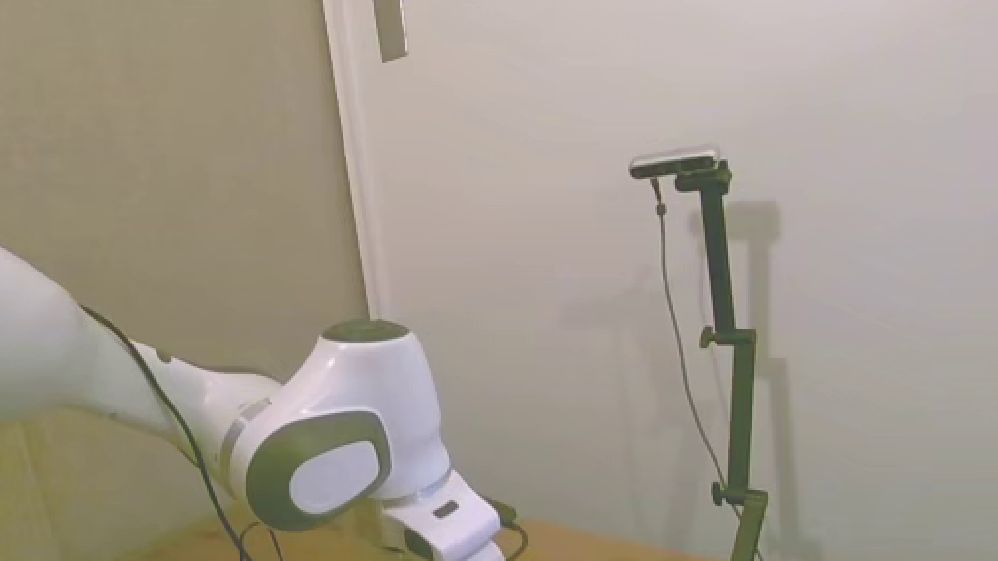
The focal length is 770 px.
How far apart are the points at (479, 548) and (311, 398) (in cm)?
17.9
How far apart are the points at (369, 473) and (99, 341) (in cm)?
20.9
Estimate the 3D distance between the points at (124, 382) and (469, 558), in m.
0.290
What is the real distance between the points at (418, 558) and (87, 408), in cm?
27.3
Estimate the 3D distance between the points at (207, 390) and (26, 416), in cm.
17.2
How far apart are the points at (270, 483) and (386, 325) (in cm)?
15.2
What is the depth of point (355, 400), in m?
0.563
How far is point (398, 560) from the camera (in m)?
0.672
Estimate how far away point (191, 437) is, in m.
0.613
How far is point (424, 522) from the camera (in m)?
0.599
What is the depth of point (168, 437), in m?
0.612
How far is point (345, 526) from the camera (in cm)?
73.2
